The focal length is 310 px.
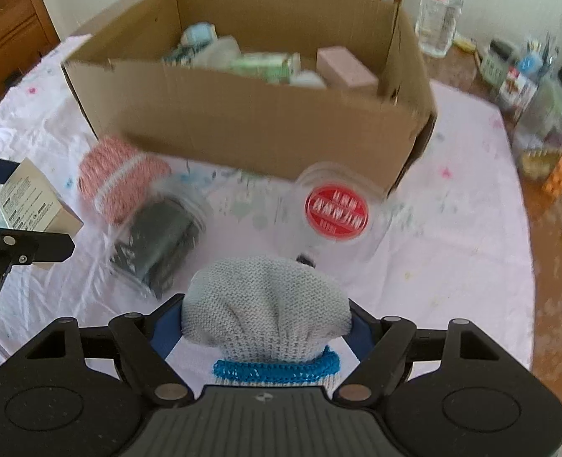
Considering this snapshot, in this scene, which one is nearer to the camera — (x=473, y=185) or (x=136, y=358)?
(x=136, y=358)

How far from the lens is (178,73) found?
0.582ft

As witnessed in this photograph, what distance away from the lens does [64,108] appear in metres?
0.30

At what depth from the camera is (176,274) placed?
0.22 meters

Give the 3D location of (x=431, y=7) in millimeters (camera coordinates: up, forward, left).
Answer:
(343, 352, -241)

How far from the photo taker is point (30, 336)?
178 mm

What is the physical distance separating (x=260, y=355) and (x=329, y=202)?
129mm

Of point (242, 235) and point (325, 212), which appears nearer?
point (325, 212)

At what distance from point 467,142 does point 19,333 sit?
492 millimetres

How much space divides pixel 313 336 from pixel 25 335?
234 millimetres

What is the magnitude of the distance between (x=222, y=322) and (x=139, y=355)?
3.9 cm

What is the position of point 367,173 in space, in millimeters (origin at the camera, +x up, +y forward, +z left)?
(41, 225, -65)

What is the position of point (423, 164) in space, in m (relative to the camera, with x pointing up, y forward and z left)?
(0.064, 0.286, -0.144)

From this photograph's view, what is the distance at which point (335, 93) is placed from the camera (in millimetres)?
169

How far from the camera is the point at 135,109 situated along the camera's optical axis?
0.22 m

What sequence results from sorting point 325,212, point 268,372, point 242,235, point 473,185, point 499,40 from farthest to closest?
1. point 499,40
2. point 473,185
3. point 242,235
4. point 325,212
5. point 268,372

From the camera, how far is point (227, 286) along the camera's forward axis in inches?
4.19

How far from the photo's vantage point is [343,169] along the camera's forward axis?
0.23 metres

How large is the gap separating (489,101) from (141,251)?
498 mm

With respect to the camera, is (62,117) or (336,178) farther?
(62,117)

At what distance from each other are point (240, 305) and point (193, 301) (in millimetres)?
18

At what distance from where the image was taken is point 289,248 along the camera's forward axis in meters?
0.23

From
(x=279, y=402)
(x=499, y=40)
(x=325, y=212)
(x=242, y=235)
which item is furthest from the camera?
(x=499, y=40)
